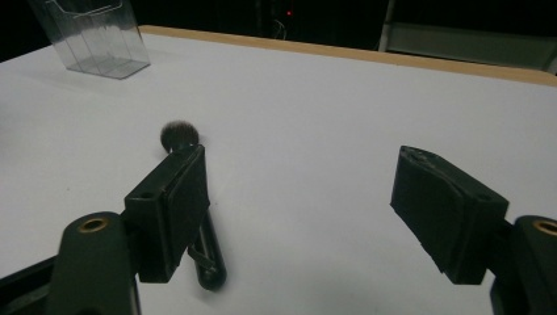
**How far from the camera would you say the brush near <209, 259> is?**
16.1cm

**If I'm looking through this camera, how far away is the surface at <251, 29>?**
164.0cm

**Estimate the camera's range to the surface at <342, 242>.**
18.2cm

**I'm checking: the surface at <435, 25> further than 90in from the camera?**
no

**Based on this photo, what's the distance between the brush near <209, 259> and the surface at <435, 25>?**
165.9cm

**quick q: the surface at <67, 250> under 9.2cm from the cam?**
yes

